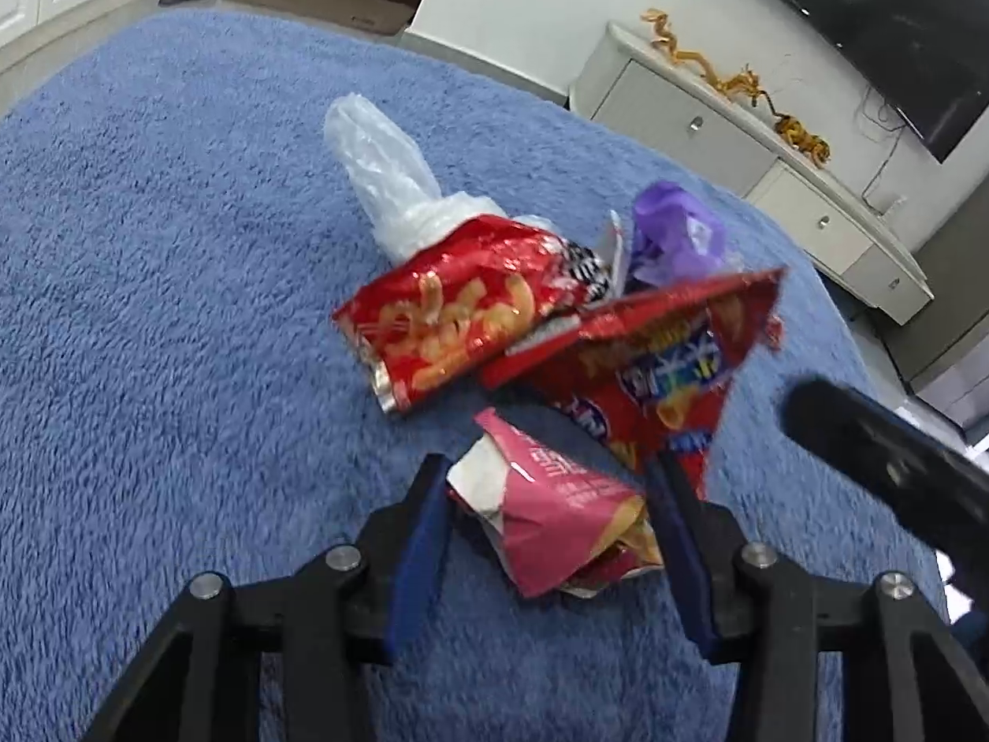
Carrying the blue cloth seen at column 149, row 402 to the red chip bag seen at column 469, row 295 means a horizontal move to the right in the frame.
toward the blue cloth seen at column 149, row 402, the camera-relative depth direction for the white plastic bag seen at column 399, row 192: closer
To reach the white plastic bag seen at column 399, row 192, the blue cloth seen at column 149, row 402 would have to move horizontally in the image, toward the right.
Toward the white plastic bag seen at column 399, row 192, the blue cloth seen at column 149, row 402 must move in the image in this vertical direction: up.
